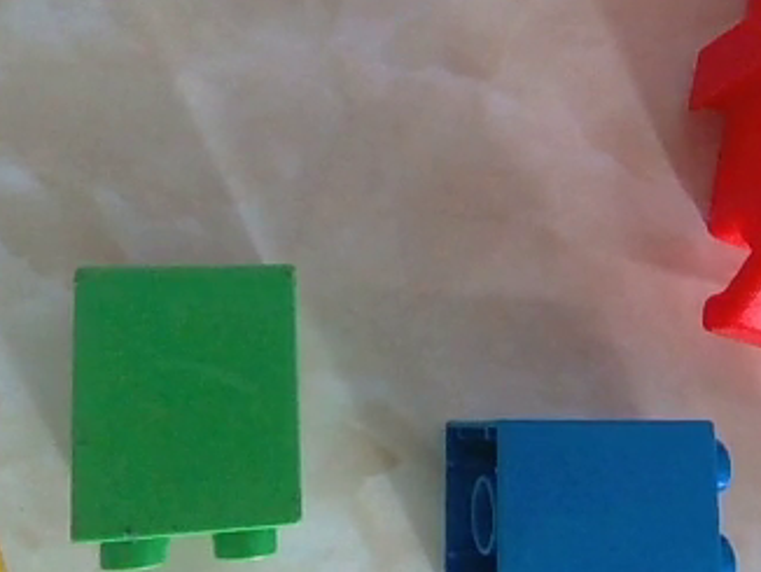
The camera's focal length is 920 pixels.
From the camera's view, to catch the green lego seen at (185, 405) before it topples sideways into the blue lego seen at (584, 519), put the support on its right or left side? right
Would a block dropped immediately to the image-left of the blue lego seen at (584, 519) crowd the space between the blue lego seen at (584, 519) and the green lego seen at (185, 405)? yes
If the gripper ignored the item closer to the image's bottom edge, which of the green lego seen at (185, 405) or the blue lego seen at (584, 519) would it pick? the green lego
